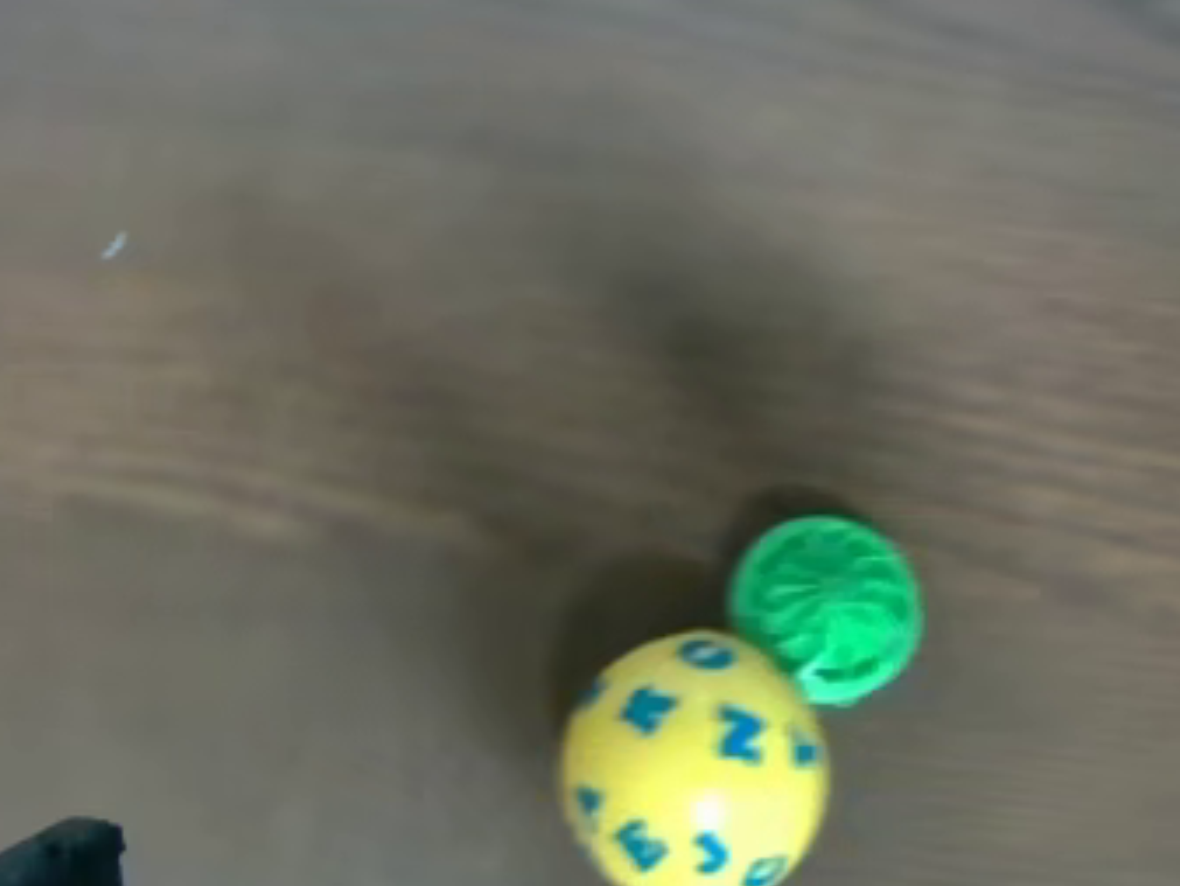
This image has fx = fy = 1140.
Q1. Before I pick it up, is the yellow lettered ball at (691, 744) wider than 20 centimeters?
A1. No

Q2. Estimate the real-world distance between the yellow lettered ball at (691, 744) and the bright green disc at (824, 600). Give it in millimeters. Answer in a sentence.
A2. The estimated distance from the bright green disc at (824, 600) to the yellow lettered ball at (691, 744) is 68 millimeters.

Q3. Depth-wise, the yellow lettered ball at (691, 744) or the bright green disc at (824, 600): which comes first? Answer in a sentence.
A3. Of the yellow lettered ball at (691, 744) and the bright green disc at (824, 600), the camera is closer to the yellow lettered ball.

